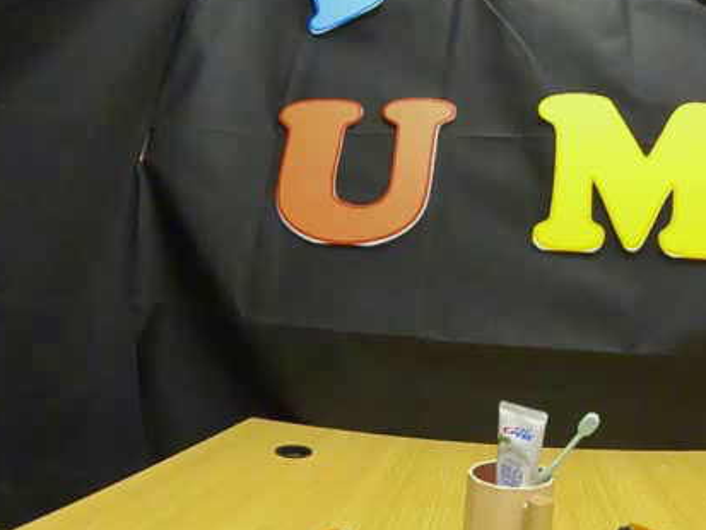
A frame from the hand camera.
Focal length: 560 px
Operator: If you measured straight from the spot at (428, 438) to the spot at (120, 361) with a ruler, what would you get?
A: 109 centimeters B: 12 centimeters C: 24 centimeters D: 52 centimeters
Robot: D
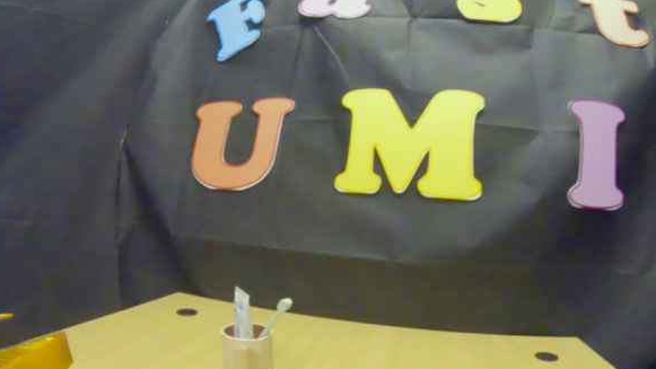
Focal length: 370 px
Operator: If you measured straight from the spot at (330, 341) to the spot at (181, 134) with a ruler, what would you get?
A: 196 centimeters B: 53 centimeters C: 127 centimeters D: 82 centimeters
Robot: D
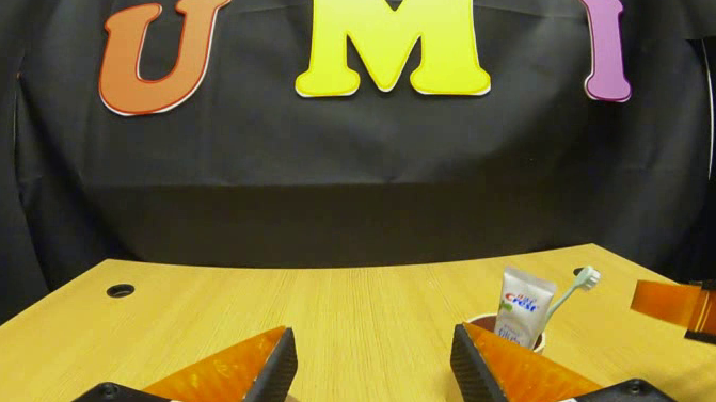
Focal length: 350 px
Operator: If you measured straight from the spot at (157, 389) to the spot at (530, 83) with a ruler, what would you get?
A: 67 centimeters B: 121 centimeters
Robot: A
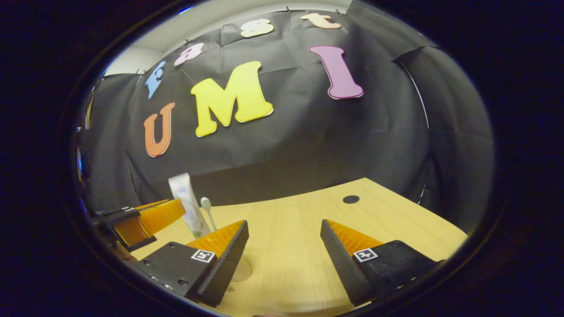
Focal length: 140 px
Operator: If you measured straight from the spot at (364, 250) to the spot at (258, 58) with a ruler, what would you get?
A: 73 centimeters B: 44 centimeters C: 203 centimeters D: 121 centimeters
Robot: A
